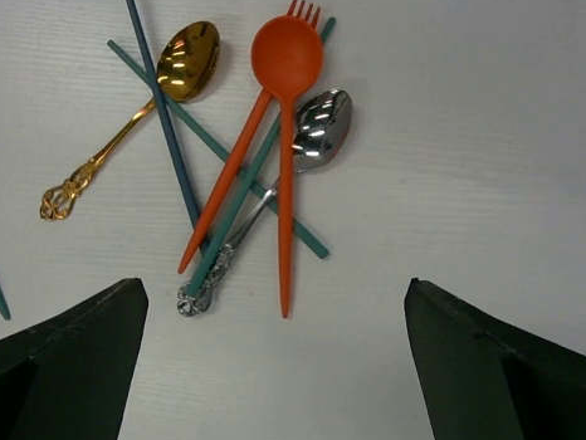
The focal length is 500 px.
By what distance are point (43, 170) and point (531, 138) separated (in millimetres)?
303

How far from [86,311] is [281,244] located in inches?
7.56

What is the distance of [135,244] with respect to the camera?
31.3 centimetres

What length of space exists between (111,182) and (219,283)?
0.09m

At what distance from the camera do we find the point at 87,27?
12.02 inches

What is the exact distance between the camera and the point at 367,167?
0.994ft

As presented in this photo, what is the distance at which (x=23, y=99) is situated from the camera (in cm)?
31.0

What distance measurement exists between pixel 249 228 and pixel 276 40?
0.11 metres

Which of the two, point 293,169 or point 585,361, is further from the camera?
point 293,169

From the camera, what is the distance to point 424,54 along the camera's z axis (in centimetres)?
29.7

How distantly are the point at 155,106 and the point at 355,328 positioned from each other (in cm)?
18.6

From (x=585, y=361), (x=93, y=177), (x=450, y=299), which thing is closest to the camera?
(x=585, y=361)

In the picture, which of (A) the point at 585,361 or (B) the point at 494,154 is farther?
(B) the point at 494,154

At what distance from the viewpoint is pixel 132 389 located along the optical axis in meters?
0.32

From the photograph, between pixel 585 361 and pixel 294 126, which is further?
pixel 294 126

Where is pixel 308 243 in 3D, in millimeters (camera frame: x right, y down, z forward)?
(9, 14, 304)

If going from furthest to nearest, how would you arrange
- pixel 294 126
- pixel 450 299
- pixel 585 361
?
pixel 294 126 > pixel 450 299 > pixel 585 361

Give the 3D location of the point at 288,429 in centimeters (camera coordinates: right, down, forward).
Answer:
(-0.3, 13.4, 31.6)

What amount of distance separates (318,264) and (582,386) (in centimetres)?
24.3

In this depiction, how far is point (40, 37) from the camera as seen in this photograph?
307 mm

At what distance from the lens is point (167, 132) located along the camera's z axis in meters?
0.30

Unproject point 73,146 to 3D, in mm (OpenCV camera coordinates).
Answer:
(-141, -47, 311)

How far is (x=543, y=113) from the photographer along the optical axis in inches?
11.66
